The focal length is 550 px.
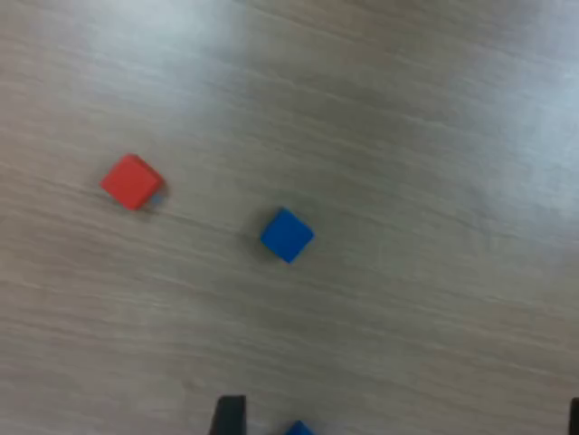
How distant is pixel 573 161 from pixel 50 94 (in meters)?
0.344

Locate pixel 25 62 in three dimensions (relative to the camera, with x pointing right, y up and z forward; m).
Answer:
(-0.165, 0.098, 0.350)

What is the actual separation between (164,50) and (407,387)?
0.912 feet

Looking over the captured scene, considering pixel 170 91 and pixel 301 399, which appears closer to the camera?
pixel 170 91

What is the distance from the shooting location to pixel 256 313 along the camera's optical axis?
0.375 meters

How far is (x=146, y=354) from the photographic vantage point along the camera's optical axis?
0.375 meters

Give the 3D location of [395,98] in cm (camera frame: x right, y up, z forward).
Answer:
(7.0, 7.9, 36.3)

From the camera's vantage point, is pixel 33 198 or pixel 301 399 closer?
pixel 33 198

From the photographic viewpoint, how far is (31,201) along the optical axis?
36.0cm

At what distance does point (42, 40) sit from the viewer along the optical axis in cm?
34.9

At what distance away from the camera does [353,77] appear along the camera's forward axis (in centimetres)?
36.1

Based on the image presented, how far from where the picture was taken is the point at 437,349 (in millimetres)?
384

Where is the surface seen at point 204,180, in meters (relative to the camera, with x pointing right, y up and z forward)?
(-0.056, 0.025, 0.363)

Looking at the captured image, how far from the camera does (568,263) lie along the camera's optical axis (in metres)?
0.382

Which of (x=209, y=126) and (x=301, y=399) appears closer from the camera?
(x=209, y=126)

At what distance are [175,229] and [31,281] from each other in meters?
0.099

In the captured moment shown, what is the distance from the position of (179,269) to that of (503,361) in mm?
232

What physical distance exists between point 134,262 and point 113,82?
116 mm

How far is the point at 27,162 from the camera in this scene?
357 millimetres

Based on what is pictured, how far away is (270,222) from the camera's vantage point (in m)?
0.368

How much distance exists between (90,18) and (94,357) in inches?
8.63
